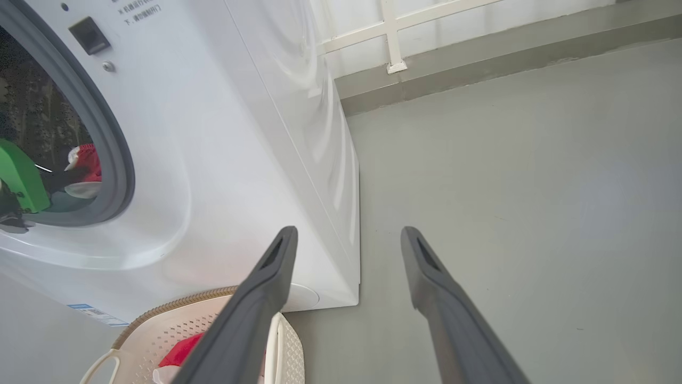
Work out how far the surface at [286, 234] is from the camera's viewpoint. Report lengths in centimetres. Leave out the unit.
10.1

What's the depth to the surface at [323, 252] (centimetres)? Leave out the unit.
34.8

How far into the scene is the surface at [472, 316], counting from the camera (centimetres)? Leave out the unit.
7.0

Give me the depth of the surface at [57, 40]. Report lengths in centimetres. Leave out the unit.
19.5

depth from camera for the surface at [297, 14]
Report lengths in centimetres. Leave out the unit.
41.1

Say the depth of the surface at [437, 243]. Report lengths in centimetres. Leave out the unit.
53.1

Depth to the surface at [87, 165], please. Report lengths in centimetres. Leave out the unit.
32.0

